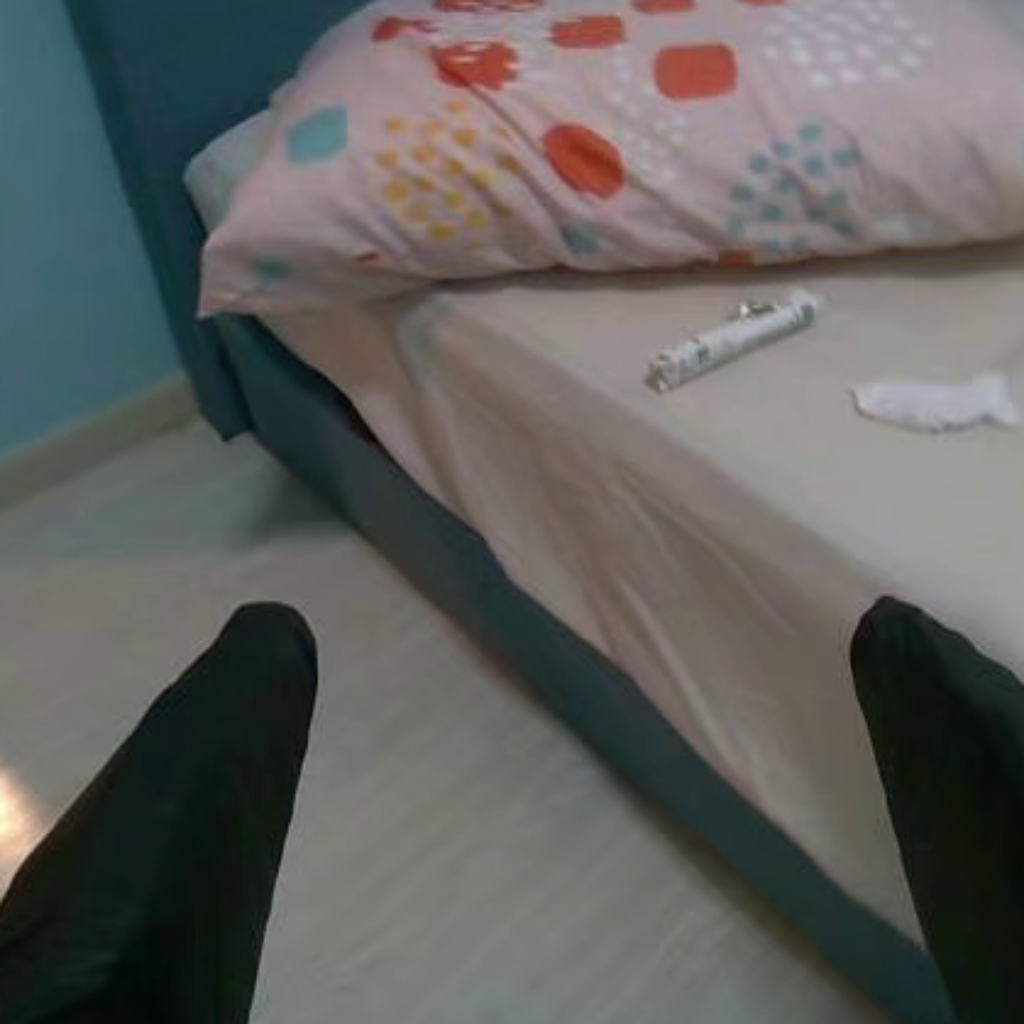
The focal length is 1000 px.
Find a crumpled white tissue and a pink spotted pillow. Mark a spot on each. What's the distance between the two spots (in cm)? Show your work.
Crumpled white tissue: pixel (934, 402), depth ≈ 64.4 cm
Pink spotted pillow: pixel (651, 130), depth ≈ 70.8 cm
Difference in the image plane ≈ 26.4 cm
Depth difference = 70.8 - 64.4 = 6.4 cm
Total distance = sqrt(difference in the image plane^2 + depth difference^2) = sqrt(26.4^2 + 6.4^2) = 27.2 cm
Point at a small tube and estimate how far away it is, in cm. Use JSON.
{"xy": [731, 343], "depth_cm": 70.4}
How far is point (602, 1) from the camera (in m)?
0.792
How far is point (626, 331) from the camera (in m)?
0.734
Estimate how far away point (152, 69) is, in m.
1.029
